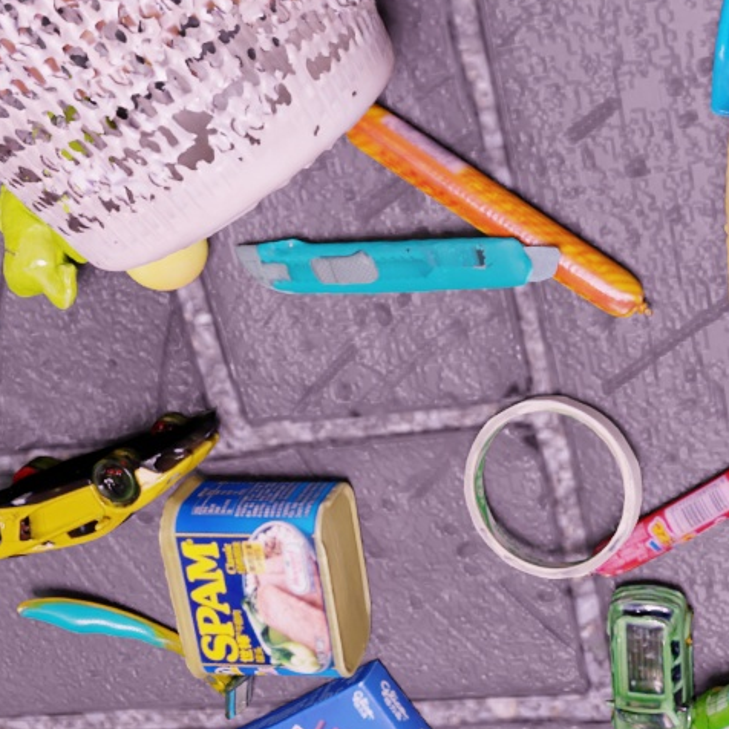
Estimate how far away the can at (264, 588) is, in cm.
70.6
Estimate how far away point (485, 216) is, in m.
0.607
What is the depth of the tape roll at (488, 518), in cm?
66.2
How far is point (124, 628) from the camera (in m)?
0.746
